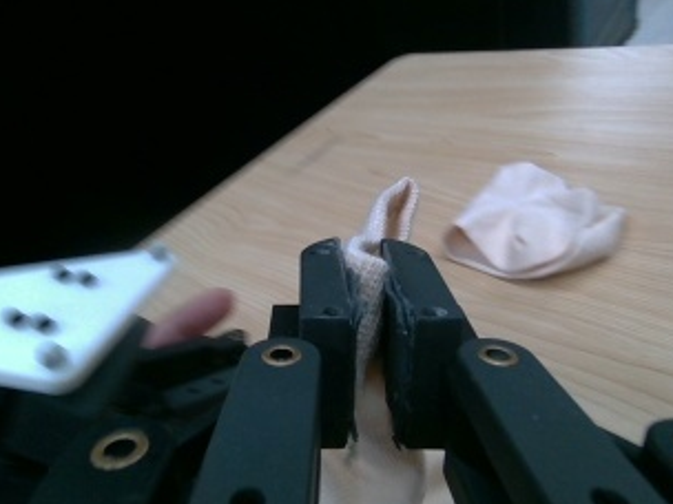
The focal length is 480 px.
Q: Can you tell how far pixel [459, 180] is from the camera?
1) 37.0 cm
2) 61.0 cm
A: 1
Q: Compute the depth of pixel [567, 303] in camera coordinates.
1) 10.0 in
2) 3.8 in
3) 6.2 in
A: 1
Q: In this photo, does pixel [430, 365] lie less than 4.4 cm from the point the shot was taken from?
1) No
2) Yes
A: 1
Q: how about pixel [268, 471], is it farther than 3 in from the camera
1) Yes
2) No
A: 2
